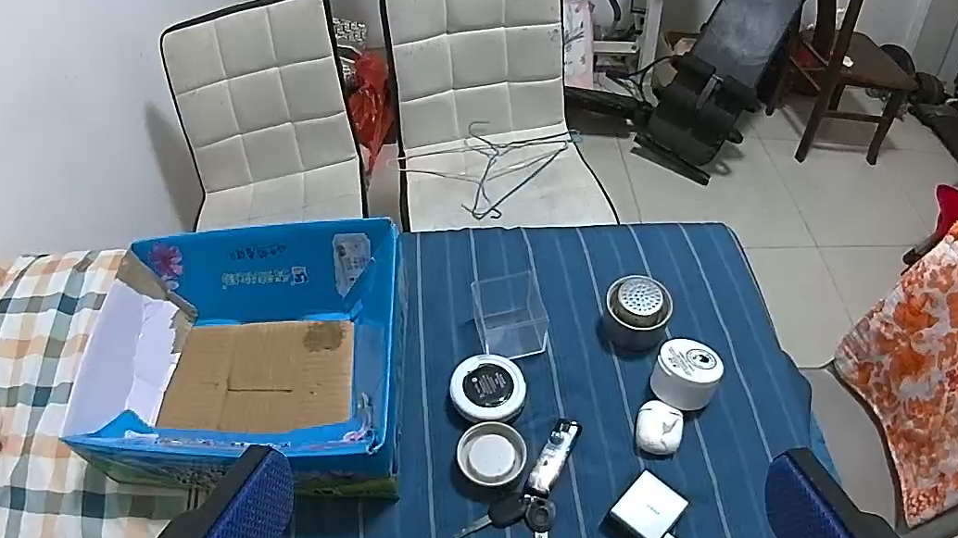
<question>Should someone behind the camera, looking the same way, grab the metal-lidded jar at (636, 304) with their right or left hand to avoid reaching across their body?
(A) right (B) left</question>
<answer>A</answer>
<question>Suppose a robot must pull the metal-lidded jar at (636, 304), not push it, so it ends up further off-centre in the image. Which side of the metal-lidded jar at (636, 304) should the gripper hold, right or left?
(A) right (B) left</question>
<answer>A</answer>
